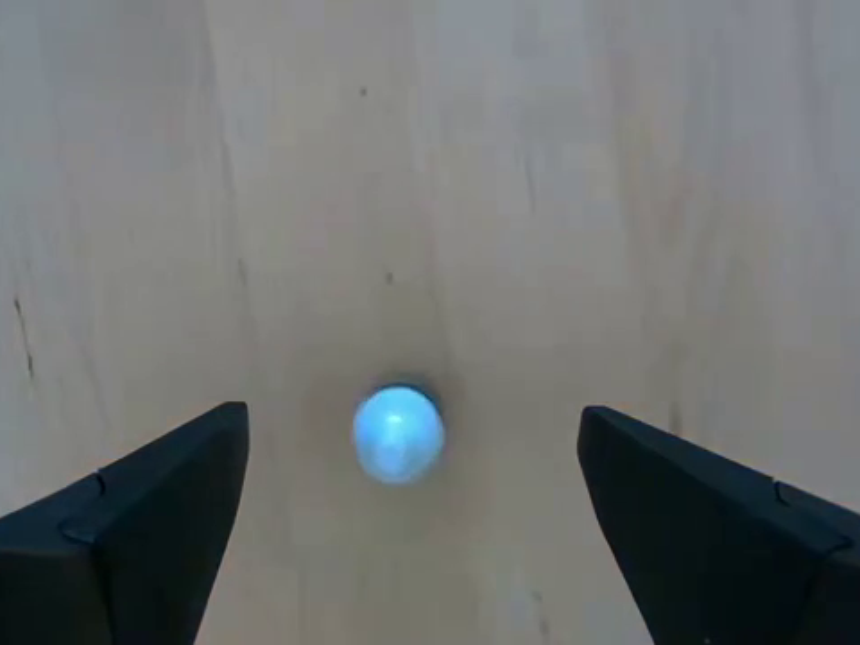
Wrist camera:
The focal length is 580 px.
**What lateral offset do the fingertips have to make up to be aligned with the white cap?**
left: 0.1 inches

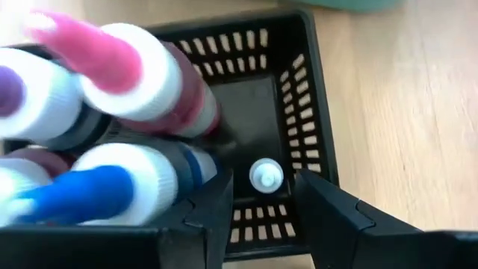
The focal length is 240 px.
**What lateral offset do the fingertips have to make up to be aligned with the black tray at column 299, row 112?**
right: 0.8 inches

